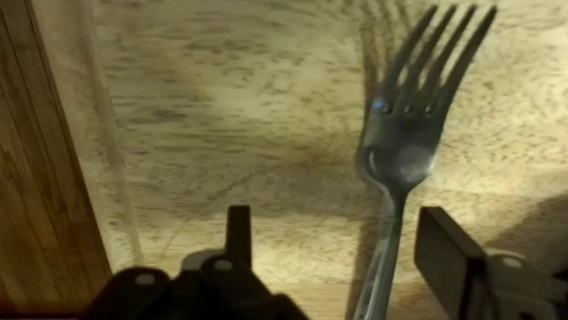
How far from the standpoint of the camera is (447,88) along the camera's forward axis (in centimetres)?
16.1

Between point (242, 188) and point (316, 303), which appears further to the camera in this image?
point (316, 303)

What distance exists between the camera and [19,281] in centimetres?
151.6

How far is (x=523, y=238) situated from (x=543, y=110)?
60 millimetres

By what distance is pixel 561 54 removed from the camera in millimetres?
158

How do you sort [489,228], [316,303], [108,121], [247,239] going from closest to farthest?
[247,239] < [108,121] < [489,228] < [316,303]

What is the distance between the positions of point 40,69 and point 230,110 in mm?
1101

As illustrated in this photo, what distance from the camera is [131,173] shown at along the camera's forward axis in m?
0.18

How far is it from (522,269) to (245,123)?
9.0 centimetres

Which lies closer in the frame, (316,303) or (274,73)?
(274,73)

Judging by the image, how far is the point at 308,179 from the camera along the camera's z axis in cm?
18.1

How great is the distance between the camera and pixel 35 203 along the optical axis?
1.33 m

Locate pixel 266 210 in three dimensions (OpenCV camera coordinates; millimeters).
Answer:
(-7, 19, 188)

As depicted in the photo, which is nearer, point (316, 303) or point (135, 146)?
point (135, 146)

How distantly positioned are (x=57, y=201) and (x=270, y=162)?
1.32 meters

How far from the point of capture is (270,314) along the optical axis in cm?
9.6

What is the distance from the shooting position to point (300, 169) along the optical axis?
7.01 inches

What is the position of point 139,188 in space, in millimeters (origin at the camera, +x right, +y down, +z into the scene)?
(-53, 10, 179)

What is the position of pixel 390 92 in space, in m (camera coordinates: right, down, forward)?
(0.033, -0.021, 0.160)

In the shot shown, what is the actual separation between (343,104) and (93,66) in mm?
80

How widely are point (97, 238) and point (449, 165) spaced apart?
1395mm

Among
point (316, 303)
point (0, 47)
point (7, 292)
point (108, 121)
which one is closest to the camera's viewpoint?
point (108, 121)

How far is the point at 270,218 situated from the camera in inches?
7.54
